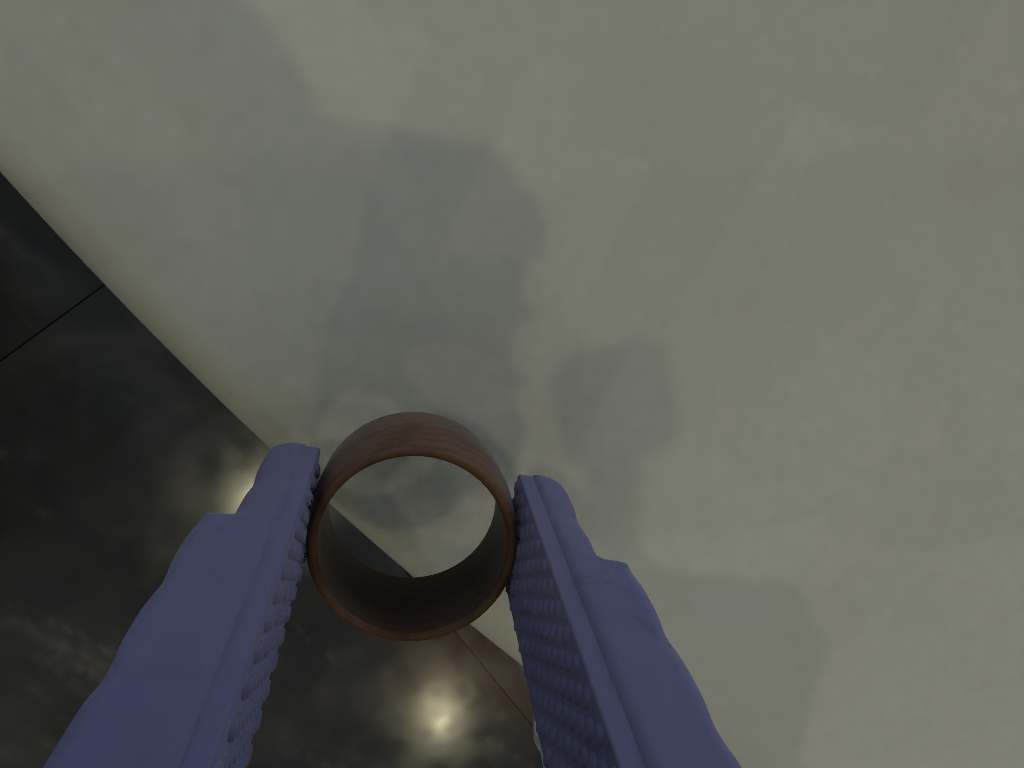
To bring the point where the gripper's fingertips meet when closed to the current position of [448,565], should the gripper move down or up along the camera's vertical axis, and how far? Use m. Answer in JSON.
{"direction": "down", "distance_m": 0.020}

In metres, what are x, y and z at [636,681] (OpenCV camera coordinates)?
(0.017, 0.041, 0.122)

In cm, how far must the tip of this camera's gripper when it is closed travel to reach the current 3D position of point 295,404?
4.4

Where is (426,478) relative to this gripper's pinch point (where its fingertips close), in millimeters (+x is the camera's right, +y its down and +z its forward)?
(0, -4, 27)

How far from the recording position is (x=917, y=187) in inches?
9.01

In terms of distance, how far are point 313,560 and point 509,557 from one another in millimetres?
41

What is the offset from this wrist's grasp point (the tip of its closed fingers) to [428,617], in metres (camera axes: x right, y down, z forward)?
(0.004, 0.023, -0.009)

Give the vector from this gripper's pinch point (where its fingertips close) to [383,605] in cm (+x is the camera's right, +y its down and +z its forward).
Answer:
(-0.6, 2.1, -0.6)

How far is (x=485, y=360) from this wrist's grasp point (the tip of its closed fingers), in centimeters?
4.4

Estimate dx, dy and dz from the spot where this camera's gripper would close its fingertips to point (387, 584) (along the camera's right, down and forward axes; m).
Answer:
(-0.007, 0.019, 0.005)

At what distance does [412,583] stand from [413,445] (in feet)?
0.158

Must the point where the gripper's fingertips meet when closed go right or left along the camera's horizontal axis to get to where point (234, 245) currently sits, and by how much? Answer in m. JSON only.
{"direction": "left", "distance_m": 0.044}

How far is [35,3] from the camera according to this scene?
0.644 feet

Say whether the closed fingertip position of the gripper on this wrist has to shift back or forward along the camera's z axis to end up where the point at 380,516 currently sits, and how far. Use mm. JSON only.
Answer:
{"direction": "forward", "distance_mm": 29}

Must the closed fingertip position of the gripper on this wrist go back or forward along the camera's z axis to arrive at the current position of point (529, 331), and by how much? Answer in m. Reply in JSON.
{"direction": "forward", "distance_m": 0.021}

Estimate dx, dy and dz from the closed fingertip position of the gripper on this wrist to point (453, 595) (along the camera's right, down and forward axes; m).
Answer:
(0.010, 0.020, -0.003)

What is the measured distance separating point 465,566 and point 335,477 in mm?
48

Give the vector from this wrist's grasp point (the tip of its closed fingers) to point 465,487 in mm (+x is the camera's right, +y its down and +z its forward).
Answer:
(11, -1, 29)

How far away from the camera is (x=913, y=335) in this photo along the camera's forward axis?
23.8 centimetres

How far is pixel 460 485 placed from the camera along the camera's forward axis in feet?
0.768
